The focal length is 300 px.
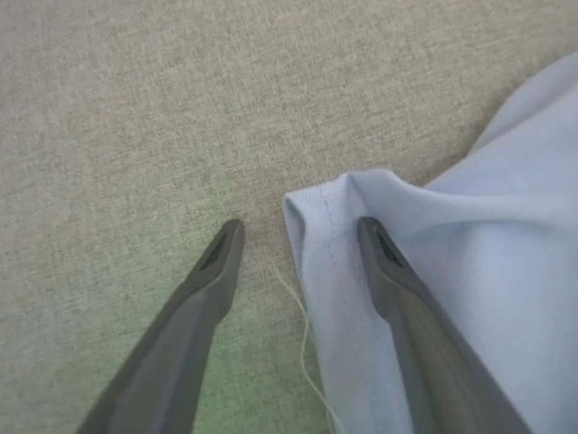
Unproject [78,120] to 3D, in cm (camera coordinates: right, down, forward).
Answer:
(-7.9, -3.6, 11.0)

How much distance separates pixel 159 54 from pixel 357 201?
8.9 cm

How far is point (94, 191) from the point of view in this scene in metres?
0.107

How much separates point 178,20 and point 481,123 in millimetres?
113

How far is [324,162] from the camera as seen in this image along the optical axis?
9.9 cm

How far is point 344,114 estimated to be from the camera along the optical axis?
0.325 ft

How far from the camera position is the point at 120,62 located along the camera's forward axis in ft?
0.359

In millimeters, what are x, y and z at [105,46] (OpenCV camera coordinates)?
(-70, -65, 111)

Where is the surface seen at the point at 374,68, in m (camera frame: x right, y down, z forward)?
(0.029, -0.050, 0.100)

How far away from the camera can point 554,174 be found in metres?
0.089

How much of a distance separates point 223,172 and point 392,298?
6.5cm

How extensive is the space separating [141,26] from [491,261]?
14.6 centimetres

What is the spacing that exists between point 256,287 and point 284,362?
26 mm

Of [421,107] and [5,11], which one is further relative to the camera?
[5,11]

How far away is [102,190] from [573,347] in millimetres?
162

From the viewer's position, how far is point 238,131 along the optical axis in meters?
0.102

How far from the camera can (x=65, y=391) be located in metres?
0.105

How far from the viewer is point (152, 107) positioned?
0.106 m

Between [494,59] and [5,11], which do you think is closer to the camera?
[494,59]

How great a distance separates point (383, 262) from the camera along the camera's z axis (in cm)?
8.3
